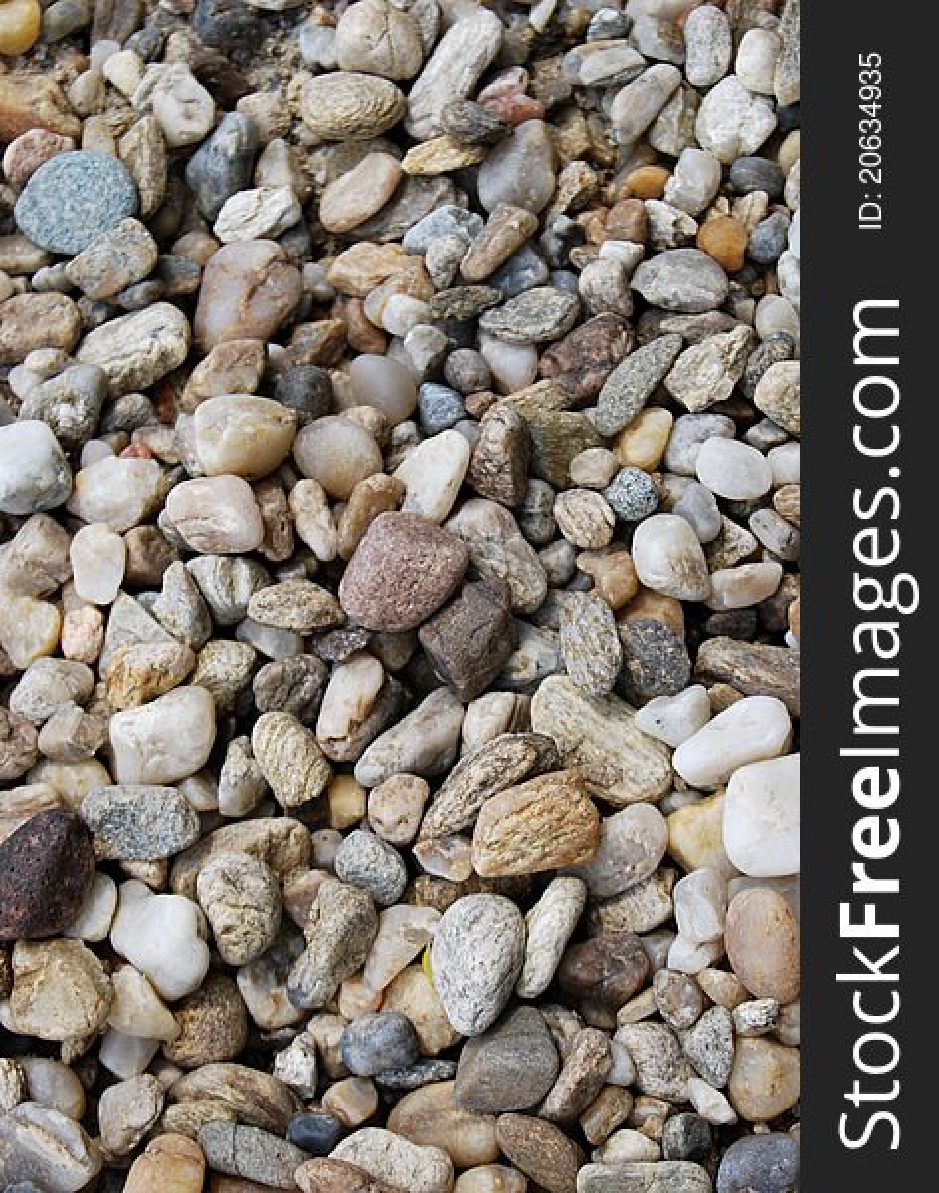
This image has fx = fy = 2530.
Give an estimate of the overall length of the tan pebble seen at 536,828. [cm] Just the number.
3.4
how wide the flat stone seen at 478,959 is in cm? Just the number.
2.3
If I drew a straight line from the blue-gray stone seen at 74,199 to the tan pebble seen at 536,828, how long would it be in cm? Just the number.
26.3
Looking at the brown pebble seen at 400,573, how wide is it in cm? Just the number.
2.9
Could you tell me the width of the blue-gray stone seen at 74,199 in cm? Just the number.
2.8
the tan pebble seen at 536,828 how wide
[cm] Just the number.
2.3
Can u tell how long the round white stone seen at 735,740 is
[cm] Just the number.
3.3
